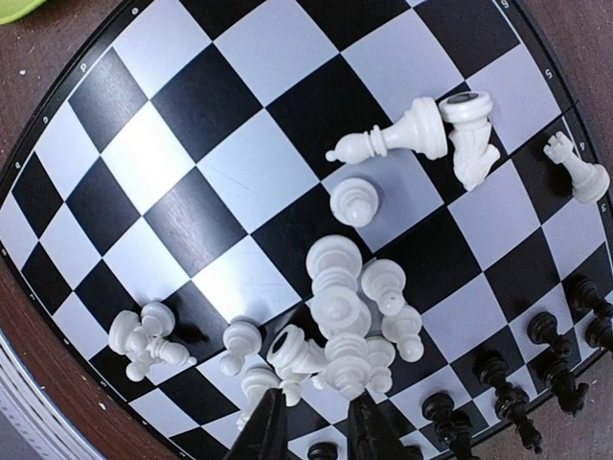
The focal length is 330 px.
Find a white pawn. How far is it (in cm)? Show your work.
Location: (241, 335)
Edge pixels: (223, 335), (247, 357)
Apparent span = √((247 − 223)² + (357 − 335)²) = 33 px
True span ≈ 1.3 cm
Distance from the camera = focal length × true span / apparent span = 330 × 1.3 / 33 = 13.0 cm
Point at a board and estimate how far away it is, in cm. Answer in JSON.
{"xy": [169, 177], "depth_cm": 11.1}
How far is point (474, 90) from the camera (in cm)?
9.8
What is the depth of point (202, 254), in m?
0.12
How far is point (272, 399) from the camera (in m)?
0.08
